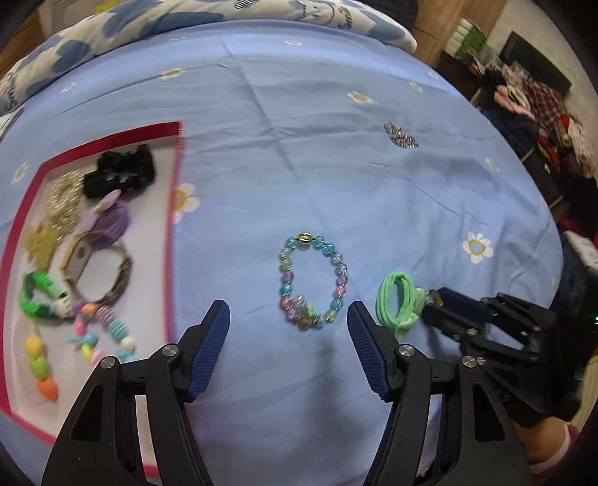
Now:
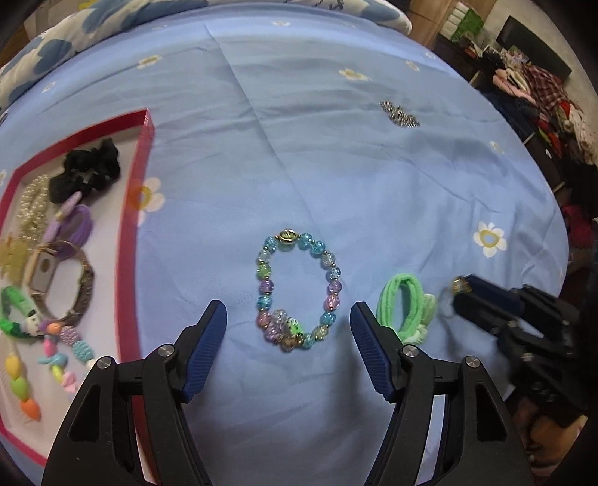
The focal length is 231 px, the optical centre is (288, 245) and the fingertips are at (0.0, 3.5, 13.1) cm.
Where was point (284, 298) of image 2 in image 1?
[302, 286]
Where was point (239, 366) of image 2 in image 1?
[263, 342]
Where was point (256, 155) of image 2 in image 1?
[277, 170]
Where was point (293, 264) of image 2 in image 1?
[308, 260]
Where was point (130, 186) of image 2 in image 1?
[171, 189]
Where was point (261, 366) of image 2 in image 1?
[282, 341]
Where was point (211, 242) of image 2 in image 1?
[241, 240]
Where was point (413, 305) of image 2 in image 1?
[406, 297]
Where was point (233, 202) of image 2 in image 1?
[259, 208]
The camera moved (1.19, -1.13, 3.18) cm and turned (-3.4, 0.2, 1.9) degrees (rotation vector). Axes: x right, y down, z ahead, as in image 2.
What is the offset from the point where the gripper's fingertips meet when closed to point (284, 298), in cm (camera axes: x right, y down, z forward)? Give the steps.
In image 1: (302, 286)
Lens distortion: small
Corrected for the turn = (302, 286) rotated by (3.4, -0.2, -1.9) degrees = (302, 272)
Parallax in y = 272 - 298 = -26 px
Pixels from centre = 272 - 245 = 27 px
Depth = (focal length * move down - pixels from centre * move ahead) / parallax = (231 * (-1.13) - 27 * 3.18) / (-26) = (-261.03 - 85.86) / (-26) = -346.89 / (-26) = 13.3 cm
Right of the camera = (x - centre x) * depth / focal length = (284 - 288) * 13.3 / 231 = -0.2 cm
Down from the camera = (y - centre y) * depth / focal length = (298 - 245) * 13.3 / 231 = 3.1 cm
Offset = (right, down, depth) - fingertips = (-0.2, 3.1, 13.3) - (0.0, 3.5, 13.1) = (-0.2, -0.4, 0.2) cm
Between the fingers? yes
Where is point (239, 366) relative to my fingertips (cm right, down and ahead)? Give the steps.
In image 1: (263, 342)
Lens distortion: too large to triangulate
Depth ≈ 11.1 cm
Right of the camera ≈ -2.6 cm
Down from the camera ≈ 6.6 cm
Offset = (right, down, depth) - fingertips = (-2.6, 6.6, 11.1) - (0.0, 3.5, 13.1) = (-2.6, 3.1, -2.0) cm
Between the fingers? no
